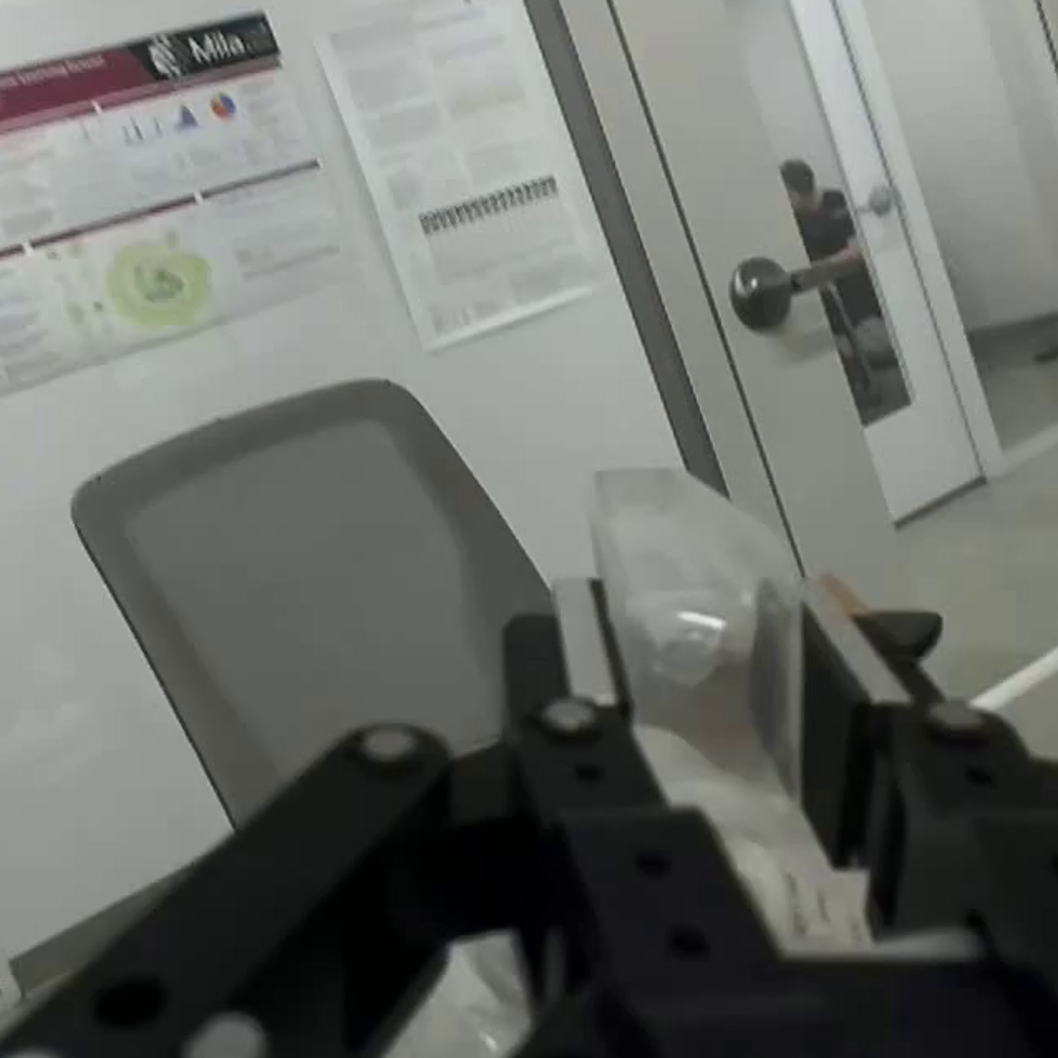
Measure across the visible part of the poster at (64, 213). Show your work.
Actual size ~ 46.4 cm
Endpoints: (26, 69), (103, 360)
Size in the image = sqrt((103 - 26)**2 + (360 - 69)**2) = 301 px
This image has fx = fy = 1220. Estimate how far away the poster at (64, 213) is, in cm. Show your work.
Depth = focal length * actual size / size in the image = 1220 * 46.4 / 301 = 188.1 cm
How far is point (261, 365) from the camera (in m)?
2.059
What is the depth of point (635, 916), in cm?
9.1
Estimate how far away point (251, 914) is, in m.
0.096
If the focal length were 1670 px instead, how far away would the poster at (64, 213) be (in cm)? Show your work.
Depth = focal length * actual size / size in the image = 1670 * 46.4 / 301 = 257.4 cm
